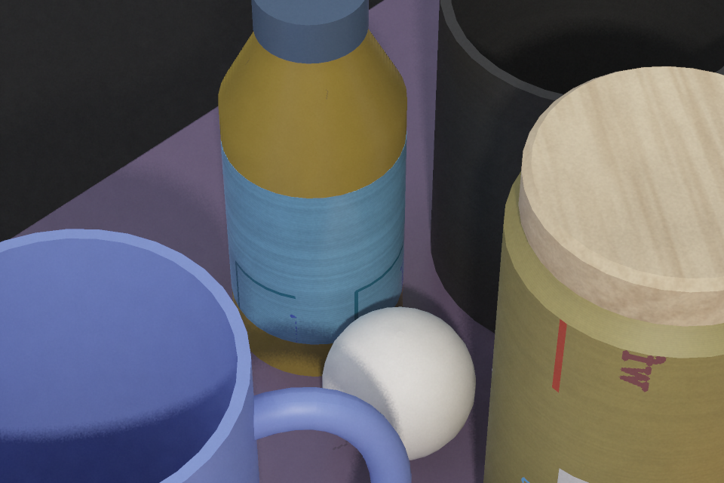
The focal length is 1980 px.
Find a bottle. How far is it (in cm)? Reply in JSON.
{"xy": [312, 178], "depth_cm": 51.8}
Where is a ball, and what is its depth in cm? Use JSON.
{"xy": [406, 374], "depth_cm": 53.0}
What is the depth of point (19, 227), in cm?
110.9
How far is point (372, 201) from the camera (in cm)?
53.2
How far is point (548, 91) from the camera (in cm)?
51.4
